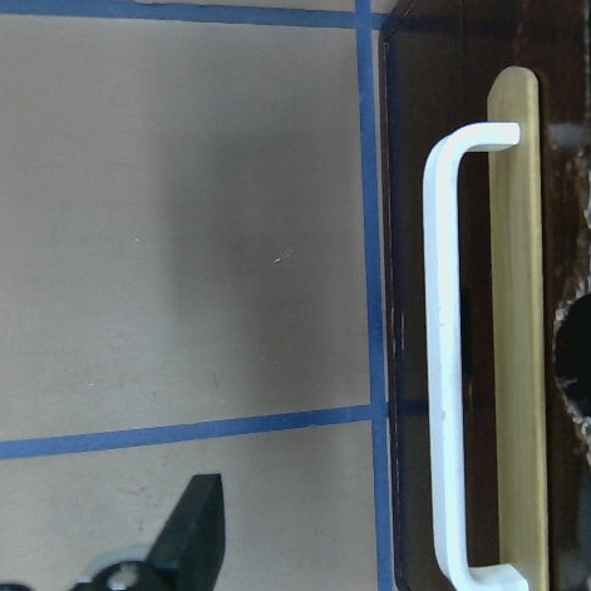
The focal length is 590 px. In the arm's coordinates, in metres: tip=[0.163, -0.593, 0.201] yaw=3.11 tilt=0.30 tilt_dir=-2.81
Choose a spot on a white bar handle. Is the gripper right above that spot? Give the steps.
White bar handle: at (481, 584)
Where the gripper would land: (281, 332)
Error right in the image ≈ 0.045 m
Error up in the image ≈ -0.070 m
Image right, in the arm's axes = (cos(yaw), sin(yaw)) = (cos(3.11), sin(3.11)) = (-1.000, 0.032)
Image up, in the arm's axes = (-sin(yaw), cos(yaw)) = (-0.032, -1.000)
Move = error right * image right + error up * image up = 0.045 * (-1.000, 0.032) + (-0.070) * (-0.032, -1.000) = (-0.043, 0.071) m
Goal = tip + move = (0.163, -0.593) + (-0.043, 0.071) = (0.120, -0.522) m
Length of the move = sqrt((-0.043)^2 + 0.071^2) = 0.083 m
Lined up (within 0.02 m)? 0.083 >= 0.02, so no
